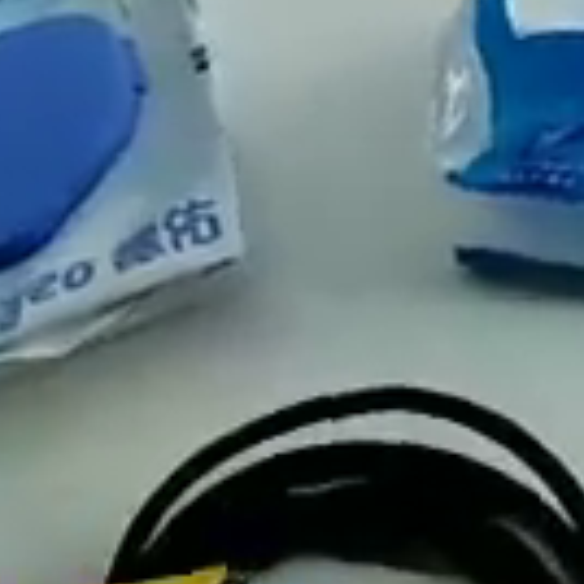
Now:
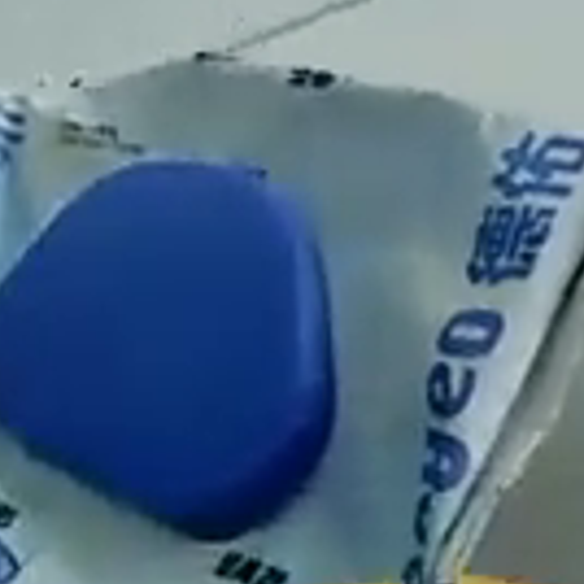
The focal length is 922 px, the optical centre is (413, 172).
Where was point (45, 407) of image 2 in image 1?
moved
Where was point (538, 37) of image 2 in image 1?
out of view
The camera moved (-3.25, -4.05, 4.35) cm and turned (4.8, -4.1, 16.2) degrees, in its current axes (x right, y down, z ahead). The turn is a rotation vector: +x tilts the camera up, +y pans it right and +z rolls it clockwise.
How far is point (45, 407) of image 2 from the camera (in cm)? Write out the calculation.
Same point in image 1: it moved, so can't triangulate
Estimated depth ≈ 18.8 cm
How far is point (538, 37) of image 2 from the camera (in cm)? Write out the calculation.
Same point in image 1: out of view, so can't triangulate
Estimated depth ≈ 31.6 cm
